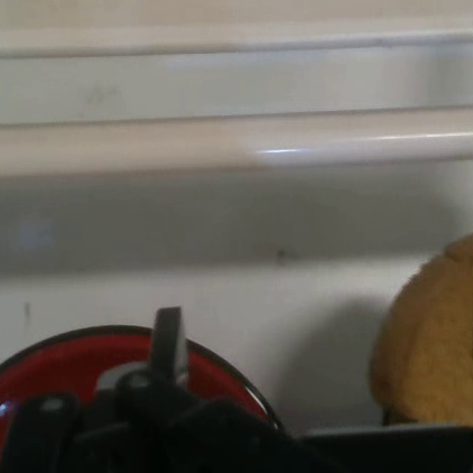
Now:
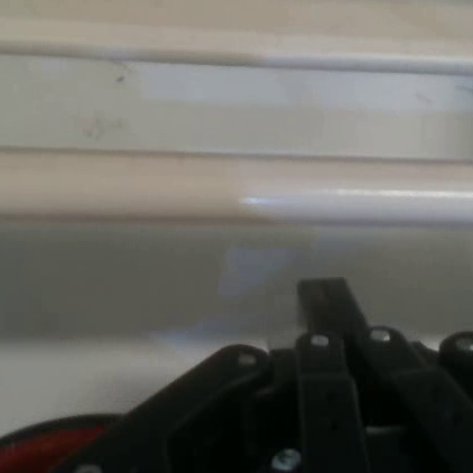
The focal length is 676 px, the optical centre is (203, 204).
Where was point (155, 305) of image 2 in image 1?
[153, 242]
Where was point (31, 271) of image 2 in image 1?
[50, 220]
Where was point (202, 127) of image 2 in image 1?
[186, 88]
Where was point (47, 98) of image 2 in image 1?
[52, 72]
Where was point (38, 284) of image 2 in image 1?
[56, 229]
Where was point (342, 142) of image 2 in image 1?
[310, 92]
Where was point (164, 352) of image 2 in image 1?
[162, 279]
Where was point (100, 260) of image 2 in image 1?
[105, 207]
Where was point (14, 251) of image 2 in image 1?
[34, 204]
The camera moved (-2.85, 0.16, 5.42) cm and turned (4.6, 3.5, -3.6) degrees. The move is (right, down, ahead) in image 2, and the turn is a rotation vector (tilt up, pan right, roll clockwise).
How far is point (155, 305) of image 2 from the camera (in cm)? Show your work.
In image 1: (153, 242)
Lens distortion: small
Without the rotation = (153, 242) rotated by (-4.6, -3.5, 3.6) degrees = (107, 293)
Shift in x = 107 - 155 = -48 px
Pixels from centre = 107 - 203 = -96 px
Depth = (focal length * move right - pixels from centre * move ahead) / shift = (676 * (-2.85) - (-96) * 5.42) / (-48) = (-1926.6 - (-520.32)) / (-48) = -1406.28 / (-48) = 29.3 cm
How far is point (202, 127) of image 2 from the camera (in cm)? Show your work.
In image 1: (186, 88)
Lens distortion: small
Without the rotation = (186, 88) rotated by (-4.6, -3.5, 3.6) degrees = (151, 141)
Shift in x = 151 - 202 = -51 px
Pixels from centre = 151 - 203 = -52 px
Depth = (focal length * move right - pixels from centre * move ahead) / shift = (676 * (-2.85) - (-52) * 5.42) / (-51) = (-1926.6 - (-281.84)) / (-51) = -1644.76 / (-51) = 32.3 cm
